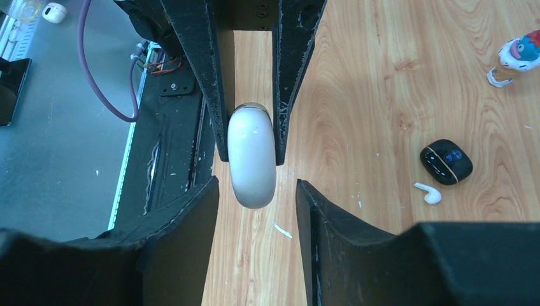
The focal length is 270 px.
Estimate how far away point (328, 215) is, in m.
0.091
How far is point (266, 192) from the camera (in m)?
0.132
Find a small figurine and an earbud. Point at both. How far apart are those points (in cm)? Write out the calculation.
Small figurine: at (518, 60), depth ≈ 30.5 cm
Earbud: at (433, 197), depth ≈ 32.2 cm
Difference in the image plane ≈ 17.8 cm
Depth difference = 32.2 − 30.5 = 1.7 cm
Total distance = √(difference in the image plane² + depth difference²) = √(17.8² + 1.7²) = 17.9 cm
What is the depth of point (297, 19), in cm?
10.5
